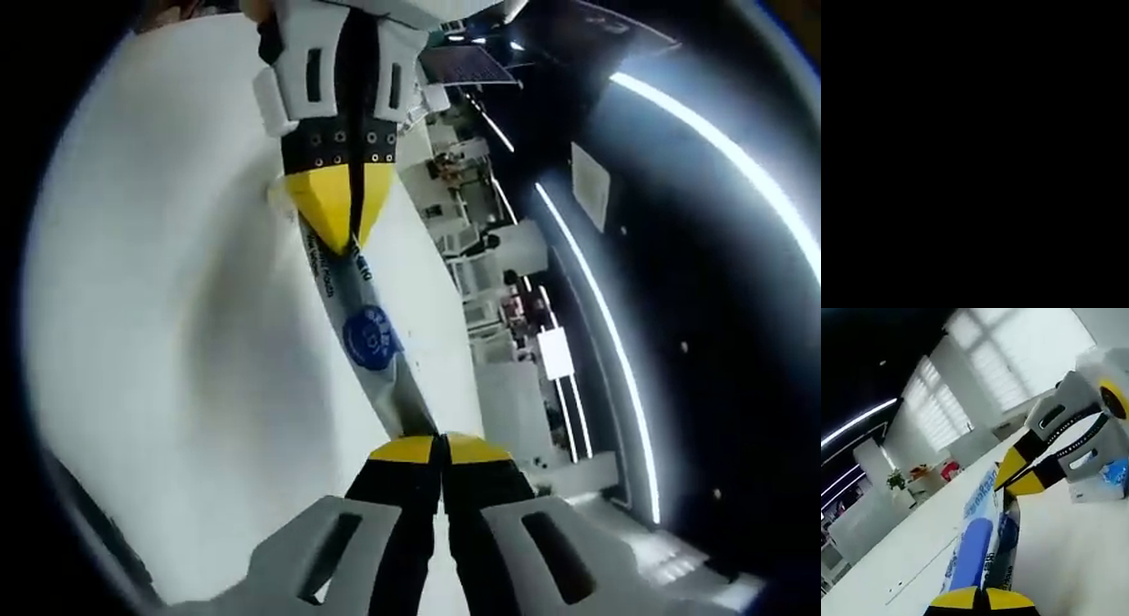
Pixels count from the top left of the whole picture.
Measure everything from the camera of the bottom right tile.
<question>Under 430 cm from the camera, the point at 1030,335?</question>
<answer>Yes.</answer>
<question>The point at 830,463 is how far from the camera? Reply in plain English.</question>
<answer>It's roughly 455 cm from the lens.</answer>
<question>Estimate depth: the point at 906,446. Reply in plain English.</question>
<answer>Somewhere near 559 cm.</answer>
<question>How far from the camera would you say the small blue-and-white pack near 1114,477 is? Reply in plain English.</question>
<answer>24 cm or so.</answer>
